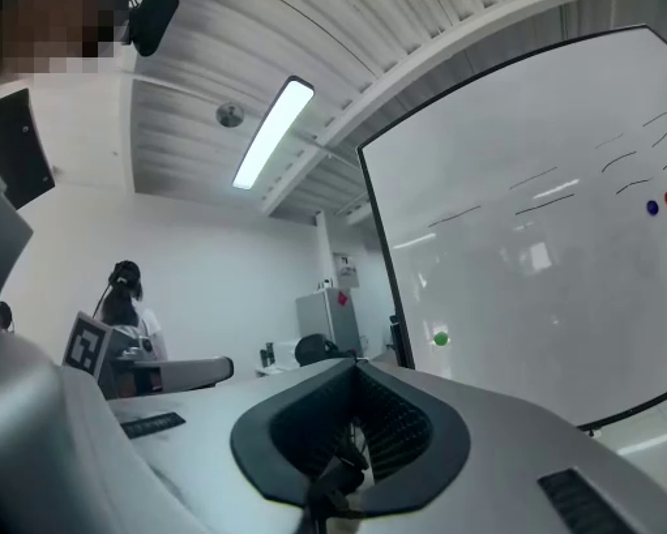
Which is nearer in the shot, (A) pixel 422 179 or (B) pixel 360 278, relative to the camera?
(A) pixel 422 179

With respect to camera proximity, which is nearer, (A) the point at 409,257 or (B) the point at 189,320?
(A) the point at 409,257

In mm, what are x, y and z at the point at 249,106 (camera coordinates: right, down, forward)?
(-812, -1451, 1452)

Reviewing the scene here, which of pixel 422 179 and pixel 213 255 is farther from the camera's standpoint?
pixel 213 255

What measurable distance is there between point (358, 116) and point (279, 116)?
0.745 m

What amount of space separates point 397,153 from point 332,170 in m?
2.273

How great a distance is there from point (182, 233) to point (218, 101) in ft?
5.190

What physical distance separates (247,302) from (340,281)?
1462 millimetres

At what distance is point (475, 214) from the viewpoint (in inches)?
14.45

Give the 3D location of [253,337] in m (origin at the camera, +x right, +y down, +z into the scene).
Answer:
(-1.008, 0.883, 2.373)

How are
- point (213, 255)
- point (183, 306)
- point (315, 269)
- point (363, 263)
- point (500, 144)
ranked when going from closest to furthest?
point (500, 144) < point (183, 306) < point (213, 255) < point (315, 269) < point (363, 263)

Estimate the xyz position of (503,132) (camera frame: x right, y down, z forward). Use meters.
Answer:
(0.399, -0.324, 0.308)

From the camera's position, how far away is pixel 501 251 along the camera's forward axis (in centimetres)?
32.6

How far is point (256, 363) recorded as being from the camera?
2286 millimetres

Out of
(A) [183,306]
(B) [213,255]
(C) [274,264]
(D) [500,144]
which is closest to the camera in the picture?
(D) [500,144]

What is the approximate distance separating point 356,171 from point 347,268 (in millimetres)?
1623

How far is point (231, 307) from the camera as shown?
231.1cm

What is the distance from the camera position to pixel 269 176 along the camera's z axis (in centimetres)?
245.7

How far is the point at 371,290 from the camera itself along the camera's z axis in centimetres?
369.8

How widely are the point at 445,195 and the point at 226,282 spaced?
2546mm

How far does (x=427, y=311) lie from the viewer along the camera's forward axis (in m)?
0.436

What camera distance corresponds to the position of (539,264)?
26.9 cm

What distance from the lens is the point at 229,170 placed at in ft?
7.164
